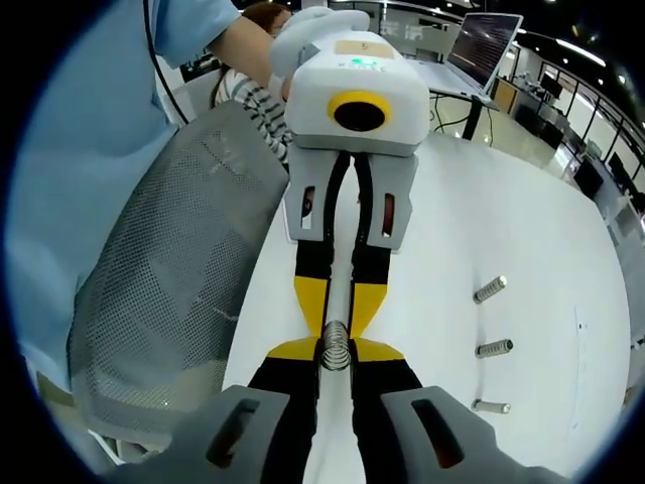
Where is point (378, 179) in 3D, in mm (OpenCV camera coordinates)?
(29, -40, 124)

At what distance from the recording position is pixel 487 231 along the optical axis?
0.278m

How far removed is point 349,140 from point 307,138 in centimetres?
2.3

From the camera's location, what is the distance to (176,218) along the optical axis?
19.4cm

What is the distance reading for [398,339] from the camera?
20.9 cm

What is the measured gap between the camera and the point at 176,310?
0.184 metres

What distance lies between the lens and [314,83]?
6.9cm

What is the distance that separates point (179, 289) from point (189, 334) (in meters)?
0.054

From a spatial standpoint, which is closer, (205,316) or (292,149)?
(292,149)

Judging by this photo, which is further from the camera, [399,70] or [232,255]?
[232,255]

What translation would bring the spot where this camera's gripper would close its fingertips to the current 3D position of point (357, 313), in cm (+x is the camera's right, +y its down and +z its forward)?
(1.2, -2.0, 0.3)

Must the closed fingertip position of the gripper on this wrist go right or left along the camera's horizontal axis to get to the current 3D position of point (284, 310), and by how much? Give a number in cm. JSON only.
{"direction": "left", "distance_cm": 5.7}

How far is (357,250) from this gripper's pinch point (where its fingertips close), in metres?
0.060

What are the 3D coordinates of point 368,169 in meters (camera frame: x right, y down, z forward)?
(0.023, -0.048, 0.127)

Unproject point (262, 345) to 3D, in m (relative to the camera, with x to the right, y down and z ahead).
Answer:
(-0.076, 0.110, 0.210)

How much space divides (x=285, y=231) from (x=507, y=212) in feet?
1.309

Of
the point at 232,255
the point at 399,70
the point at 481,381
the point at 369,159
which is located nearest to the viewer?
the point at 399,70

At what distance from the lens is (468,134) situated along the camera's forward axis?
51.6 cm

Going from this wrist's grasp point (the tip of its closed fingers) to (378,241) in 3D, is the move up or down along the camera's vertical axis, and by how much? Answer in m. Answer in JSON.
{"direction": "up", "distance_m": 0.064}

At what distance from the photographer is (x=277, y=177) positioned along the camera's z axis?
0.334 m

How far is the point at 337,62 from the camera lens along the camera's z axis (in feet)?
0.205

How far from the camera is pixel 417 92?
6.5 centimetres

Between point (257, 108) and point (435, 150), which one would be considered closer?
point (435, 150)

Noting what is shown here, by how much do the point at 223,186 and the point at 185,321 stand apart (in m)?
0.176

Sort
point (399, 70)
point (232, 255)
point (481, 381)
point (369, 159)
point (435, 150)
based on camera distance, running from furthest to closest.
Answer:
point (435, 150), point (232, 255), point (481, 381), point (369, 159), point (399, 70)

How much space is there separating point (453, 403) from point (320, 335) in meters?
0.097

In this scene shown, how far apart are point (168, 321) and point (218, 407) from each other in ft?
0.636
